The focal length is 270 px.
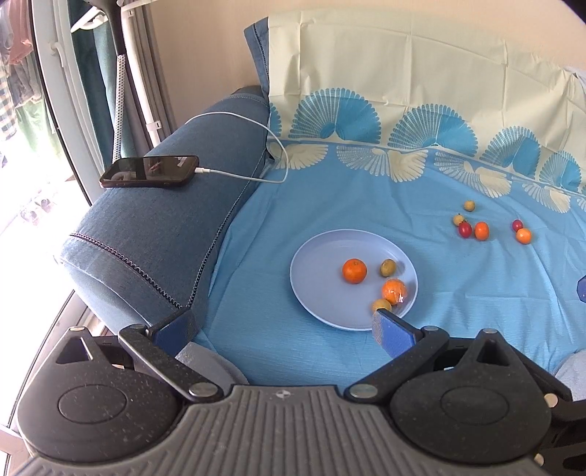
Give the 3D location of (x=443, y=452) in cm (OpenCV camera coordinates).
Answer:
(3.0, 4.0, 3.4)

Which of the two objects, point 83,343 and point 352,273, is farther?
point 352,273

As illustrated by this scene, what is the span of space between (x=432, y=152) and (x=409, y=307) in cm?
50.3

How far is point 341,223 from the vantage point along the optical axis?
512mm

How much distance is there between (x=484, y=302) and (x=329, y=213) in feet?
1.106

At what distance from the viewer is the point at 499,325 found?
1.046 ft

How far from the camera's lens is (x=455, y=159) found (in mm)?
629

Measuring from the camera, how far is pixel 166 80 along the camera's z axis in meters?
0.870

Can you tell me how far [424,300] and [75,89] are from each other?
1.176 metres

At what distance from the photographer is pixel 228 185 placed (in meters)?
0.484

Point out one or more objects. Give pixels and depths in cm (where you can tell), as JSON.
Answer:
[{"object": "white charging cable", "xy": [256, 124]}, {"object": "blue sofa armrest", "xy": [165, 227], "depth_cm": 33.1}, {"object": "black phone", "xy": [150, 171], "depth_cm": 36.9}, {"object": "pale blue plate", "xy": [315, 278], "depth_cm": 41.2}]

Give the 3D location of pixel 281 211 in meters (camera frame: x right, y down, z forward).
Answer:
(-0.009, -0.069, 0.549)

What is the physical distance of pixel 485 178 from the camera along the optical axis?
1.967 feet

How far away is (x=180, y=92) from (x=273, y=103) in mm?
493

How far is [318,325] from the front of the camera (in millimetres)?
361

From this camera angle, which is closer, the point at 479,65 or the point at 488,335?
the point at 488,335

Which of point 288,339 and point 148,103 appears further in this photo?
point 148,103

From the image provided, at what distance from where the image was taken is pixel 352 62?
594 mm
